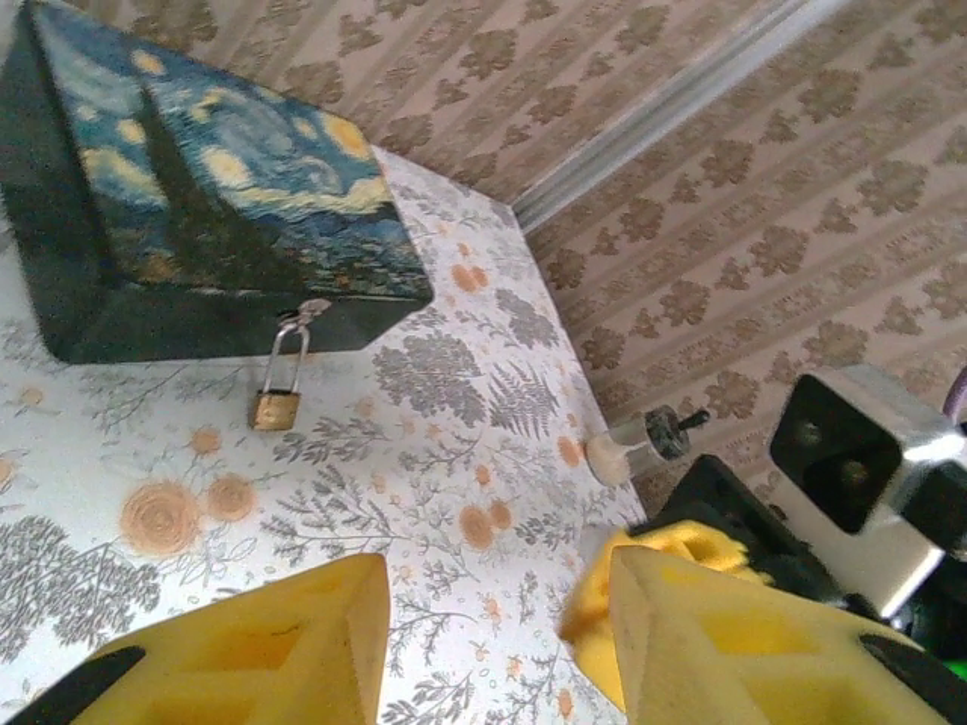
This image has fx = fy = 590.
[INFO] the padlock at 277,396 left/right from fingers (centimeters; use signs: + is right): -14.0
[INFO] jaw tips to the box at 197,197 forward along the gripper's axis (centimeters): 26.6
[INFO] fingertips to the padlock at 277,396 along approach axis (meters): 0.265
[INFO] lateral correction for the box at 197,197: left
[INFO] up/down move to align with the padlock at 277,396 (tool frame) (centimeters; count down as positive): 11.5
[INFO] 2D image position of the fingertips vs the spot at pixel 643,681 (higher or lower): higher
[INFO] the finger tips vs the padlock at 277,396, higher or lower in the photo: lower
